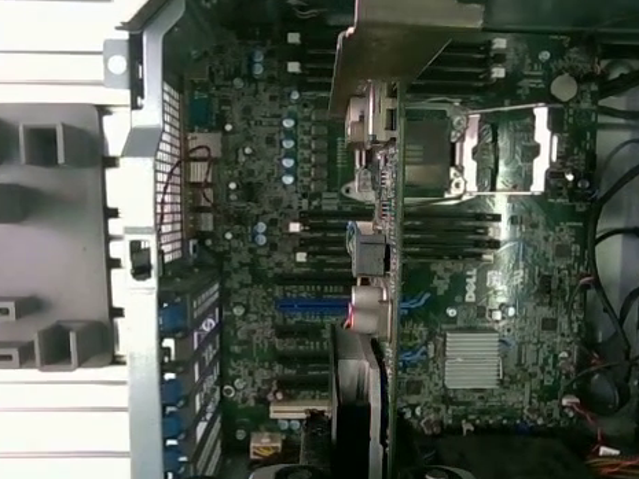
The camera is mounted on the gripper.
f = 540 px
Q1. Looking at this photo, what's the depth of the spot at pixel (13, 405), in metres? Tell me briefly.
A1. In this image, the depth of the spot at pixel (13, 405) is roughly 0.440 metres.

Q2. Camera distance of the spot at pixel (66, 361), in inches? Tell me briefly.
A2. The estimated depth of the spot at pixel (66, 361) from the camera is 15.8 inches.

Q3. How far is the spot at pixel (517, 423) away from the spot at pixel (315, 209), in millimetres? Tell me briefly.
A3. Straight-line distance, the spot at pixel (517, 423) to the spot at pixel (315, 209): 236 millimetres.

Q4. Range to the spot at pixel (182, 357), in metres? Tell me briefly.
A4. In this image, the depth of the spot at pixel (182, 357) is roughly 0.312 metres.

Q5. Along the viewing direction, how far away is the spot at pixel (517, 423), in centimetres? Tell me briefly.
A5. The depth of the spot at pixel (517, 423) is 42.2 centimetres.

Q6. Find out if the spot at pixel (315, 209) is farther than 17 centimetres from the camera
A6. yep

